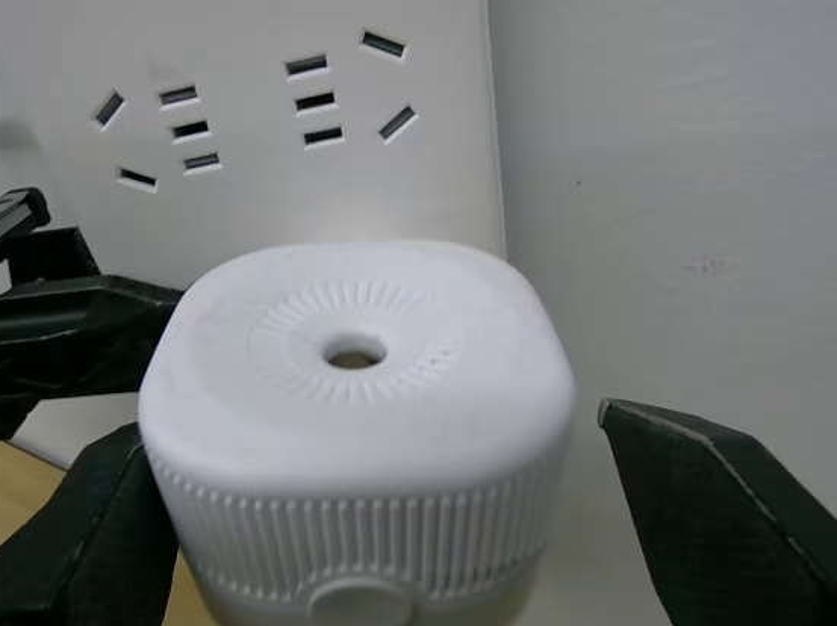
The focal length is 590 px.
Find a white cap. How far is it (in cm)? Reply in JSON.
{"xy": [360, 507], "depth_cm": 6.4}
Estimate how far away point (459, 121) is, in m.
0.108
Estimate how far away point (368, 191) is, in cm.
11.7
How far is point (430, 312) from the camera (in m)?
0.086
